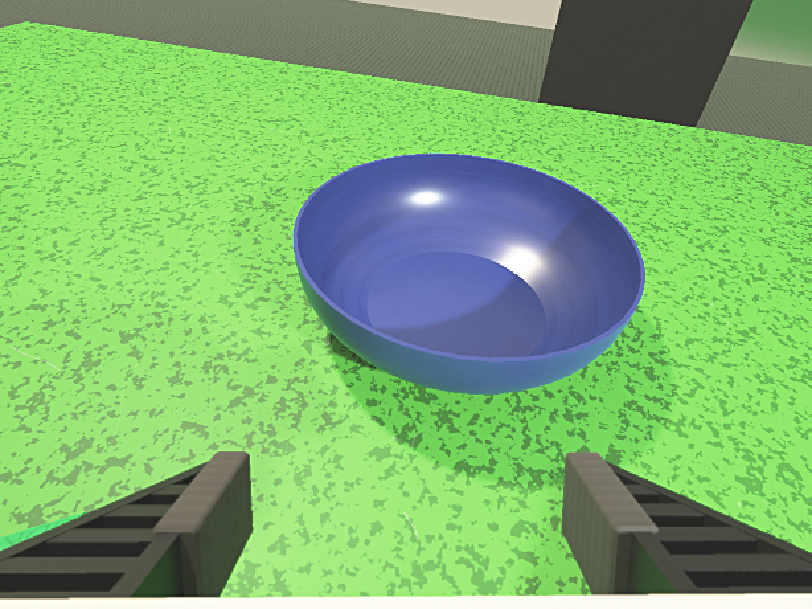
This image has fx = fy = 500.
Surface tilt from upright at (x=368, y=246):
51 degrees
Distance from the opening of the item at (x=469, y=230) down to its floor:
4.2 centimetres
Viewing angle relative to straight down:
48 degrees
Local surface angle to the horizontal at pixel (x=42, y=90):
0 degrees
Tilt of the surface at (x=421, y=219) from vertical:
48 degrees
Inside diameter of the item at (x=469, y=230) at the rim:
13.9 centimetres
